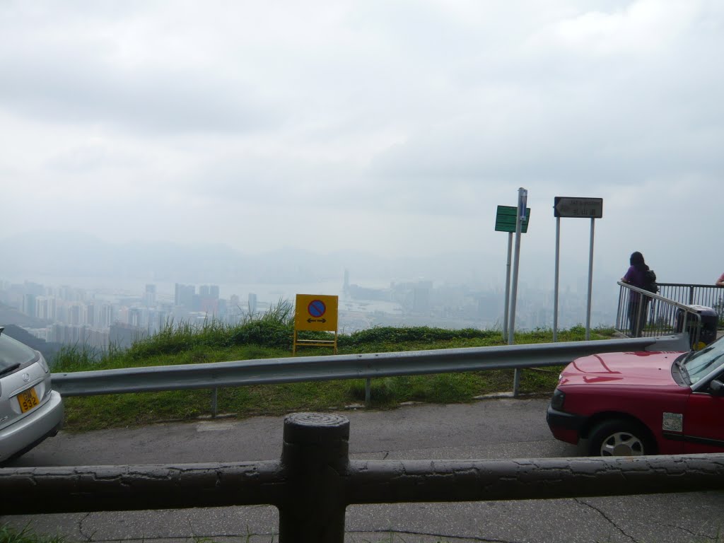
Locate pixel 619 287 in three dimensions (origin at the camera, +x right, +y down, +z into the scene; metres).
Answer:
(5.19, 0.32, 13.11)

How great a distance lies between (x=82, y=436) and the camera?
24.3 ft

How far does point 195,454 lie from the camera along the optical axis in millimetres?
6520

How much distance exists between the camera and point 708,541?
4117mm

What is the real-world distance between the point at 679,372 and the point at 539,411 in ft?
6.67

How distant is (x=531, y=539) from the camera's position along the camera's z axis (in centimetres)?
442

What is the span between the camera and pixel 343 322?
43.3ft

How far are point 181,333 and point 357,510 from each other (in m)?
7.61

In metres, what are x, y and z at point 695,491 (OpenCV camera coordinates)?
(1.08, 0.71, 2.11)

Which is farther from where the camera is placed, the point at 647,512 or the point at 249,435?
the point at 249,435

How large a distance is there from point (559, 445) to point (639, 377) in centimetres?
112

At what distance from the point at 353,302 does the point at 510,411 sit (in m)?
18.6

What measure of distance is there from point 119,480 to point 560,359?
24.7 feet

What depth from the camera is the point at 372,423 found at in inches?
295

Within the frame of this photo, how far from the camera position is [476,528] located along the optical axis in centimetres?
461

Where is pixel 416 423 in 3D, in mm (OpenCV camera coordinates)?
(622, 1744, 7492)

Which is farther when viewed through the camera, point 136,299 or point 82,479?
point 136,299

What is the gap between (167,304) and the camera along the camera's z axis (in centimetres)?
2795

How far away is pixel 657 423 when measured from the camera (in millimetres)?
5586

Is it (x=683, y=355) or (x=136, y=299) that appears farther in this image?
(x=136, y=299)

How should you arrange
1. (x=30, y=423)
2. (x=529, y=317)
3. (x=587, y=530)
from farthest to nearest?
(x=529, y=317), (x=30, y=423), (x=587, y=530)

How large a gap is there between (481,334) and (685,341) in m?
4.35

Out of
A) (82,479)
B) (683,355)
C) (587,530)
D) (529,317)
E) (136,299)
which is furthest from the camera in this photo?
(136,299)
